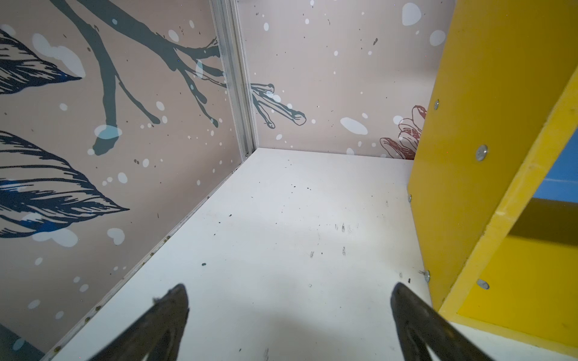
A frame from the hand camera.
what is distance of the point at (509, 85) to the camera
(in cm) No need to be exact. 12 cm.
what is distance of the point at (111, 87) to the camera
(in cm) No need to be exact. 26 cm.
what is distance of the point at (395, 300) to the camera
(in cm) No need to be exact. 9 cm.
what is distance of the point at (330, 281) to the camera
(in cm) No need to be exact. 22 cm.
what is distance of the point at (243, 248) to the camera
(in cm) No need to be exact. 27 cm.
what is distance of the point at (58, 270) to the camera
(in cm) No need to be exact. 23 cm.
